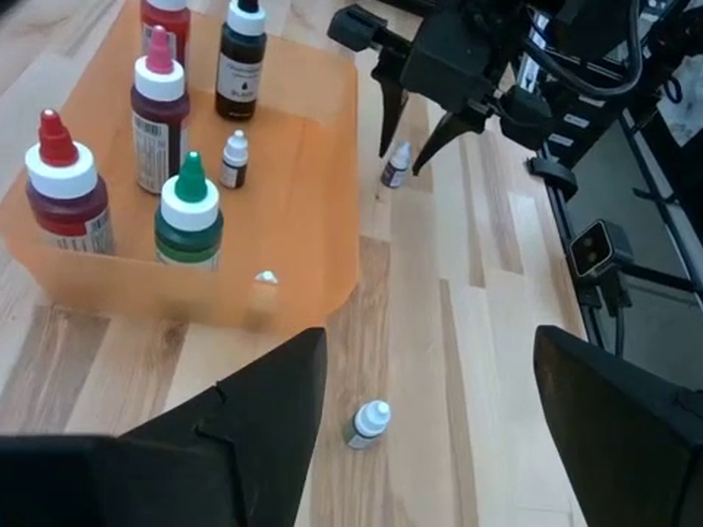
[request] Vertical offset of the white cap located at 60,182 w.r.t. gripper axis, end-effector frame. In inches, please.
[reply] up: 0.7
[request] State whether the white cap located at 60,182 appears left or right of the gripper.
[reply] left
[request] Exercise: find the lateral displacement from the fingertips to the orange tray located at 292,214. In inches, please.
[reply] left: 3.6
[request] How much reach is still needed along the approach axis to get level with the white cap located at 60,182, in inches? Digits only.
[reply] 4.8
[request] Tell me the distance between the camera and the orange tray located at 292,214. In inches, please. Digits only.
[reply] 15.1
